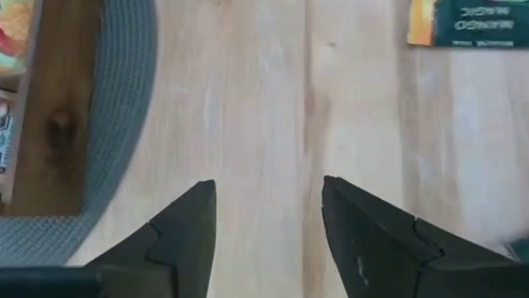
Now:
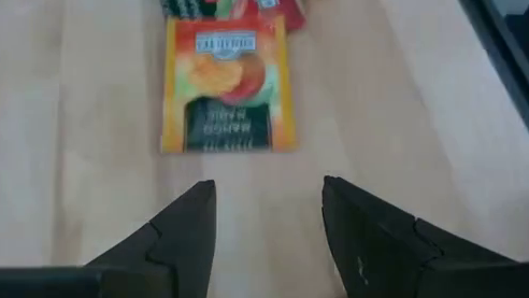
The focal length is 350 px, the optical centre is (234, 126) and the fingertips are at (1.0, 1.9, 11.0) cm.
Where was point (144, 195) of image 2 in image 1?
[387, 84]
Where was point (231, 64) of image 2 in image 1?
out of view
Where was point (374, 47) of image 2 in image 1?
out of view
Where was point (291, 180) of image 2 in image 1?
out of view
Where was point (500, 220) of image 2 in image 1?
out of view
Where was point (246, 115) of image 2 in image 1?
[509, 11]
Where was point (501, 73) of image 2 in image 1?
out of view
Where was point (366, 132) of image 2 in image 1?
out of view
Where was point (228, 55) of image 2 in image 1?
out of view
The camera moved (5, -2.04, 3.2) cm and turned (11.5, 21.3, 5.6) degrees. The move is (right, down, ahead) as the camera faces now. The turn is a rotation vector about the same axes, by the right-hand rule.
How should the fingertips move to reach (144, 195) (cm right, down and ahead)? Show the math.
Match in image 1: (387, 84)
Lens distortion: small
Without the rotation = (387, 84) rotated by (-11.5, -21.3, -5.6) degrees = (246, 148)
Shift in x = 246 - 144 = 102 px
Pixels from centre = 246 - 234 = 12 px
Depth = (focal length * move right - pixels from centre * move ahead) / shift = (350 * 5 - 12 * 3.2) / 102 = (1750 - 38.4) / 102 = 1711.6 / 102 = 16.8 cm
Right of the camera = (x - centre x) * depth / focal length = (144 - 234) * 16.8 / 350 = -4.3 cm
Down from the camera = (y - centre y) * depth / focal length = (195 - 126) * 16.8 / 350 = 3.3 cm
From the fingertips = (right, down, depth) - fingertips = (-4.3, 3.3, 16.8) - (1.0, 1.9, 11.0) = (-5.3, 1.4, 5.8) cm
Would closing now pinch that exact spot? no
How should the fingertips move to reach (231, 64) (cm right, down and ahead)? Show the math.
Match in image 1: out of view, so can't triangulate
Depth by eye: about 18.2 cm
Right of the camera = (x - centre x) * depth / focal length = (231 - 234) * 18.2 / 350 = -0.2 cm
Down from the camera = (y - centre y) * depth / focal length = (64 - 126) * 18.2 / 350 = -3.2 cm
From the fingertips = (right, down, depth) - fingertips = (-0.2, -3.2, 18.2) - (1.0, 1.9, 11.0) = (-1.2, -5.1, 7.2) cm
Would closing now pinch that exact spot? no
